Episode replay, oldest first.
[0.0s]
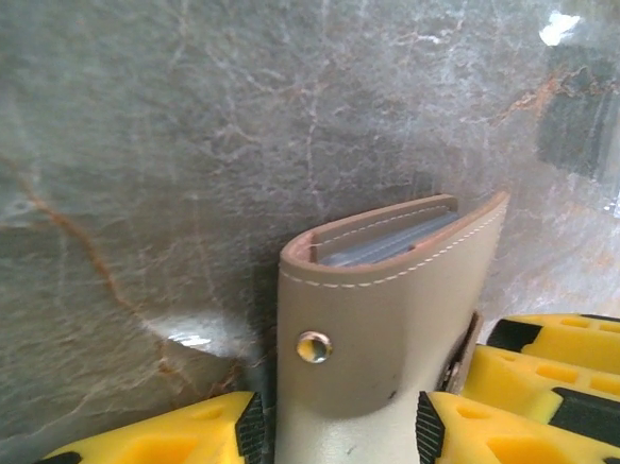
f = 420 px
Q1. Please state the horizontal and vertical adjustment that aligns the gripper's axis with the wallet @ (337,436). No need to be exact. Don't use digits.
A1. Left zero millimetres; down four millimetres

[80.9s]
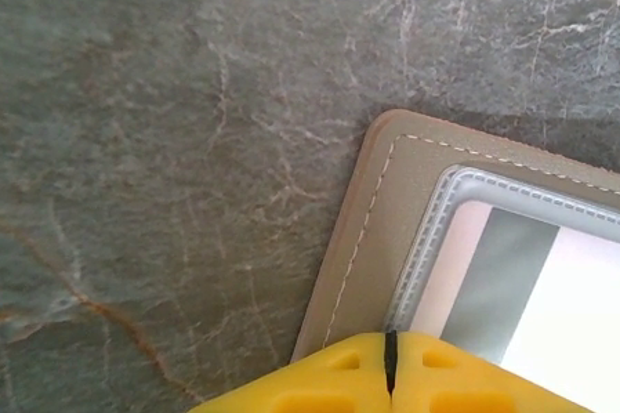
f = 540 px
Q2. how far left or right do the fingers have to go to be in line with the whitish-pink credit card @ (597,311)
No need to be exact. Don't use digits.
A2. Right forty millimetres

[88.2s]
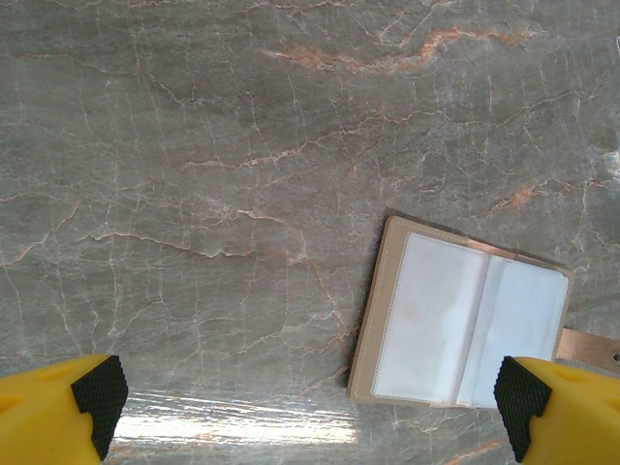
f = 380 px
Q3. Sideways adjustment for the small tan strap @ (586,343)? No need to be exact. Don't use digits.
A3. Right two hundred three millimetres

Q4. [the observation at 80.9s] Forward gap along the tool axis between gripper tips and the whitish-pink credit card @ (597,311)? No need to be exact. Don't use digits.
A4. Twelve millimetres

